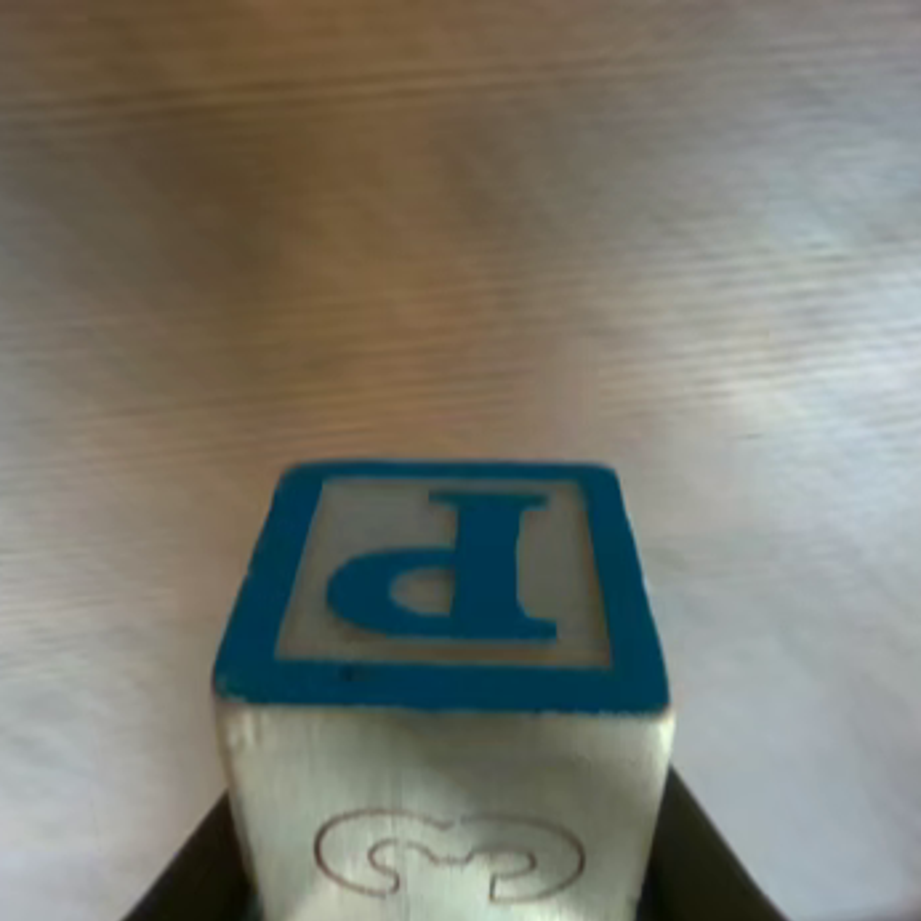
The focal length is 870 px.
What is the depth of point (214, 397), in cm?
10.1
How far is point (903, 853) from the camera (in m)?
0.237
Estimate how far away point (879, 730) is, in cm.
18.4
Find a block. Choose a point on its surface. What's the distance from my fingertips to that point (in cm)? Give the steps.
Where the fingertips would meet: pixel (422, 788), depth ~ 9.5 cm
Block: pixel (443, 701), depth ~ 5.9 cm
Ahead = object depth - fingertip depth = 5.9 - 9.5 = -3.6 cm
Right of the fingertips ~ 0.2 cm
Down from the fingertips ~ -1.9 cm
Total distance = sqrt(ahead**2 + right**2 + down**2) = sqrt((-3.6)**2 + 0.2**2 + (-1.9)**2) = 4.1 cm
